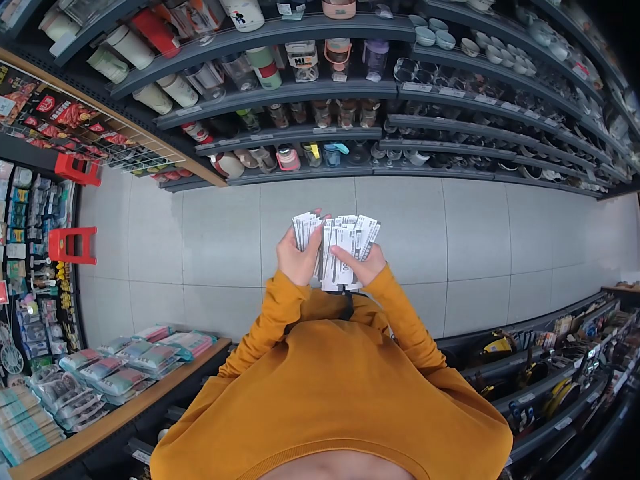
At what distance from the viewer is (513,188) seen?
1.428 m

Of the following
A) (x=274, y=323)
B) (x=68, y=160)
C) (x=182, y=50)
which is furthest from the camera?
(x=68, y=160)

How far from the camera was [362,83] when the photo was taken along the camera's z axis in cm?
67.3

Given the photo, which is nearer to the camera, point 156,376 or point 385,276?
point 385,276

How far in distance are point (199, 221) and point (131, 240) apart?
742 millimetres

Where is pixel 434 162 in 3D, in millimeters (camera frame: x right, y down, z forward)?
(683, -450, 1280)

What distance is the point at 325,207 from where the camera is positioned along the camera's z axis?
1567 mm

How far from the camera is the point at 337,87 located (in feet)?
2.257

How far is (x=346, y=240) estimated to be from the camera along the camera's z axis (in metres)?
0.402

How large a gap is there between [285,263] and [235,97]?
66.9cm

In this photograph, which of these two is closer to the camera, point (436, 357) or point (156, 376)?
point (436, 357)

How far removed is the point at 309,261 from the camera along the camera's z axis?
38.2 cm

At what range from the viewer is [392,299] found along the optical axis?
39.0 centimetres

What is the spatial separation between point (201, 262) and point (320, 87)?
1.361m

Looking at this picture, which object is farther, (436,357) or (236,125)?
(236,125)

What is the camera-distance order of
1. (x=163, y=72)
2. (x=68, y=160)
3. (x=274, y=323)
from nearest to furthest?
(x=274, y=323) < (x=163, y=72) < (x=68, y=160)

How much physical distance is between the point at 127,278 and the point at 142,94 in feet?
5.587

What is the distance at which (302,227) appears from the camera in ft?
1.293

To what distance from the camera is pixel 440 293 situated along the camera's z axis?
4.783 ft

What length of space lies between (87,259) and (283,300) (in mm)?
2437

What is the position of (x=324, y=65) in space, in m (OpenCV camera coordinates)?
(0.034, -0.556, 0.638)

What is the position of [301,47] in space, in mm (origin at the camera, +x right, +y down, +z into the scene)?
(-30, -514, 506)

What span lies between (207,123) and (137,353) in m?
1.141
